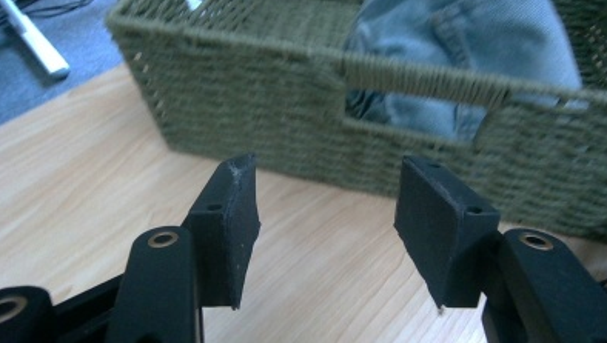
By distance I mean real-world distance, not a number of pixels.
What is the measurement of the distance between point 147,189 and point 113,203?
1.08 inches

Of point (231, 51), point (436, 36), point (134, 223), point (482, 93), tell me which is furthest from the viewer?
point (134, 223)

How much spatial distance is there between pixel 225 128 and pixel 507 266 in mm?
214

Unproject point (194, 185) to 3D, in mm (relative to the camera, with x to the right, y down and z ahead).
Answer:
(-89, 11, 272)

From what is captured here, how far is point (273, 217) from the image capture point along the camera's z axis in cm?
25.7

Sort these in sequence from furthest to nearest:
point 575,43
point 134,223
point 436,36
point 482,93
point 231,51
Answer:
point 575,43 > point 134,223 > point 436,36 > point 231,51 > point 482,93

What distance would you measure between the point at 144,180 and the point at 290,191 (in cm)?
12.2

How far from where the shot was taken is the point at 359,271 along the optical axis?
0.767 ft

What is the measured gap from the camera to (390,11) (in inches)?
9.52

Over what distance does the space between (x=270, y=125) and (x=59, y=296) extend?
186 mm

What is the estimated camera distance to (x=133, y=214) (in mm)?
258

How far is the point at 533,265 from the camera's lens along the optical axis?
6.3 cm

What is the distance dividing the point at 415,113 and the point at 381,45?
5.4cm

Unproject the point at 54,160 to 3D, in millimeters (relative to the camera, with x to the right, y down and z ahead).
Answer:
(-219, -10, 288)

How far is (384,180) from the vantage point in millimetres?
250

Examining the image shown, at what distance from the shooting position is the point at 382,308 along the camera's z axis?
0.220 metres

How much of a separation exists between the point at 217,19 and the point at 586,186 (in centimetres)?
32.5

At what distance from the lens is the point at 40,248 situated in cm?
24.3

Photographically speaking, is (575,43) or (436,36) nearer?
(436,36)

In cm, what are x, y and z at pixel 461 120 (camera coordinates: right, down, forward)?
(10.7, -3.5, 22.9)

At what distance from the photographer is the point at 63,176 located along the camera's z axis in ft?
0.912

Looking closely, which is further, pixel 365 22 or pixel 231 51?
pixel 365 22

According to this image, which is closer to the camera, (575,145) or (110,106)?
(575,145)
